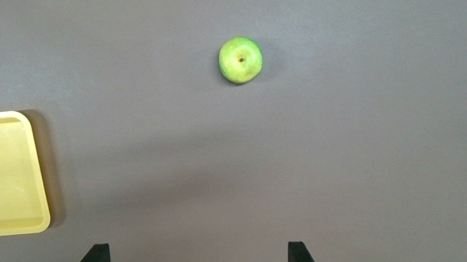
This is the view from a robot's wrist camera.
What is the two-direction offset between the gripper axis and the apple near (241, 56), in cm?
5.3 cm right, then 16.1 cm up
What forward distance along the tool axis separates the fingertips from the apple near (241, 56), in cm?
38.3 cm
